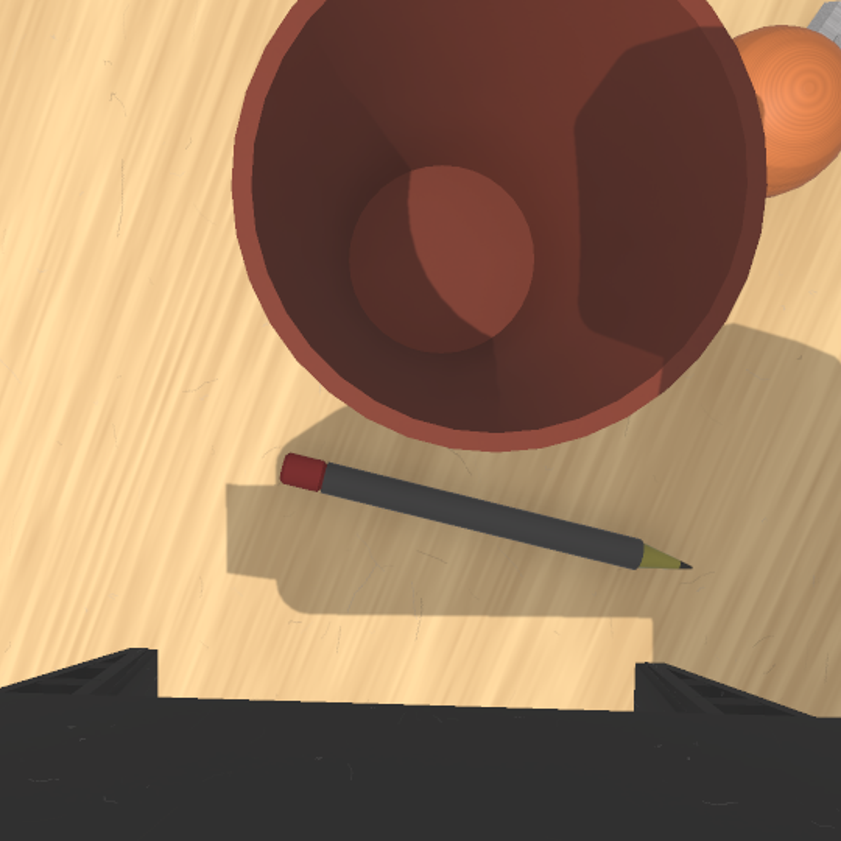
How far must the fingertips go to be at the ball located at <799, 100>? (Unit: centimeters) Digits only. -> 15.5
Is the cup located at <499, 206> inside 26 cm of the manipulator's finger tips? Write 1 for yes and 0 for no. -> 1
hand lined up w/ the pen located at <474, 514> to within 2 cm? Write 1 for yes and 0 for no. -> 0
Tell me the horizontal and vertical moves to align the end effector with pixel <28, 393>. (Unit: centimeters) Digits only. Positive means right and up. -> (-10.3, 5.6)
